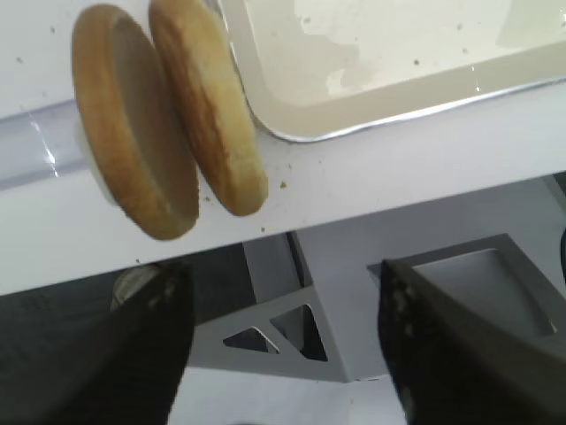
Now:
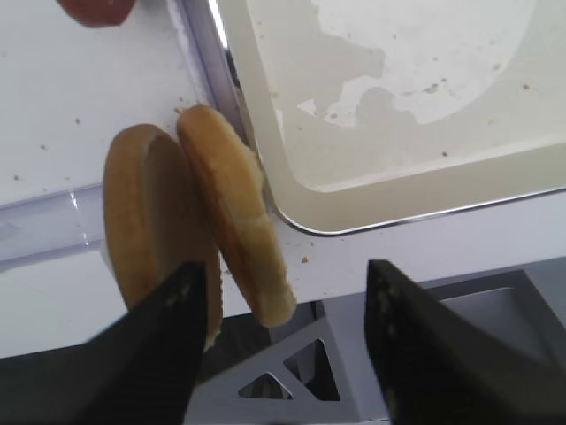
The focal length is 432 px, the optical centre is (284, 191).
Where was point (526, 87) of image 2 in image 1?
out of view
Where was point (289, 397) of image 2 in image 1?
[276, 352]
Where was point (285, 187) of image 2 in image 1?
[260, 97]
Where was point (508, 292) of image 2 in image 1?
[492, 254]
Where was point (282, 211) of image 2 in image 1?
[257, 114]
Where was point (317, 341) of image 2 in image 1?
[305, 306]
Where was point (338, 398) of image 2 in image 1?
[325, 359]
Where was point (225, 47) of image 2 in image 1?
out of view
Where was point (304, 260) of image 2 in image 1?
[283, 185]
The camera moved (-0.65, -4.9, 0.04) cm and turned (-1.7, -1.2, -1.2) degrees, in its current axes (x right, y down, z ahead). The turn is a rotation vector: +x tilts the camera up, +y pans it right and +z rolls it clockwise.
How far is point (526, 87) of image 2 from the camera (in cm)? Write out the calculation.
In image 1: out of view, so can't triangulate
Depth by eye ≈ 19.0 cm
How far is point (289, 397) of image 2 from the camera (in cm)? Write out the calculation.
In image 1: (276, 352)
Lens distortion: small
Without the rotation = (276, 352) rotated by (1.7, 1.2, 1.2) degrees = (282, 337)
Disparity in y = 337 - 397 = -60 px
Pixels from centre = 337 - 191 = 146 px
Depth = (focal length × move down - pixels from centre × move ahead) / disparity = (432 × (-4.9) - 146 × 0.04) / (-60) = (-2116.8 - 5.84) / (-60) = -2122.64 / (-60) = 35.4 cm
